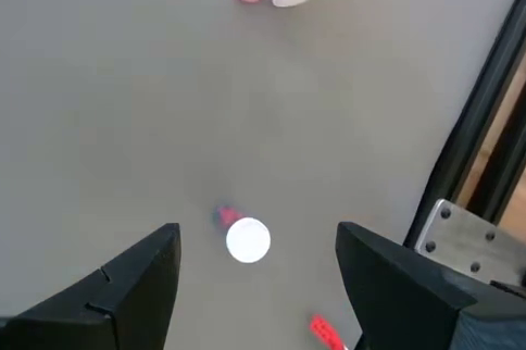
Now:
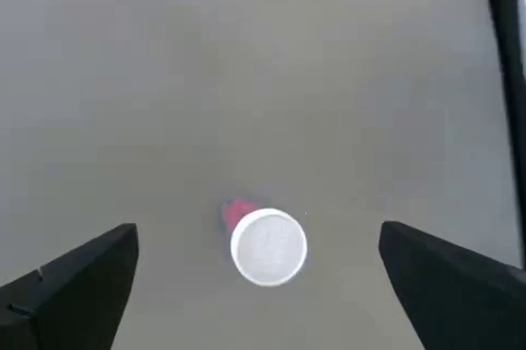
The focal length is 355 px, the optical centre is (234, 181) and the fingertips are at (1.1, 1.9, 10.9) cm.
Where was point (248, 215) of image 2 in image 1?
[239, 220]
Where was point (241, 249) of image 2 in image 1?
[232, 240]
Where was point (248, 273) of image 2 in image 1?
[234, 254]
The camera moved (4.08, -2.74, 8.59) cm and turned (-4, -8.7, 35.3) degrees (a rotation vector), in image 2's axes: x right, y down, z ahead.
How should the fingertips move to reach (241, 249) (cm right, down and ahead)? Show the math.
Match in image 1: (232, 240)
Lens distortion: small
With the camera's turn undone = (232, 240) rotated by (4, 8.7, -35.3) degrees = (310, 191)
Shift in x = 310 − 241 = 69 px
Pixels from centre = 310 − 234 = 76 px
Depth = (focal length × move right − pixels from centre × move ahead) / shift = (355 × 4.08 − 76 × 8.59) / 69 = (1448.4 − 652.84) / 69 = 795.56 / 69 = 11.5 cm
Right of the camera = (x − centre x) × depth / focal length = (241 − 234) × 11.5 / 355 = 0.2 cm
Down from the camera = (y − centre y) × depth / focal length = (249 − 181) × 11.5 / 355 = 2.2 cm
Offset = (right, down, depth) − fingertips = (0.2, 2.2, 11.5) − (1.1, 1.9, 10.9) = (-0.9, 0.3, 0.6) cm
Between the fingers? maybe
